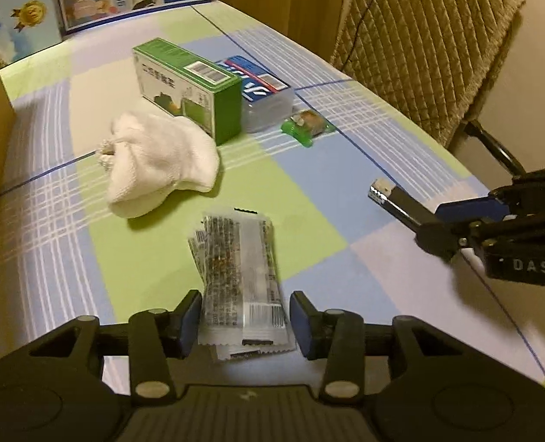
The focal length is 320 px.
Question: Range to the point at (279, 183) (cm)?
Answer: 23.6 cm

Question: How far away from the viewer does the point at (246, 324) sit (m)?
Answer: 0.141 m

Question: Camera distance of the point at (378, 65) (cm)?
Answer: 72.6 cm

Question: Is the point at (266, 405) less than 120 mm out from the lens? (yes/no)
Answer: Yes

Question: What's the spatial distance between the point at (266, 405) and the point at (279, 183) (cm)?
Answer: 19.0 cm

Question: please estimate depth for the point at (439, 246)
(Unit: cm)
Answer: 19.3 cm

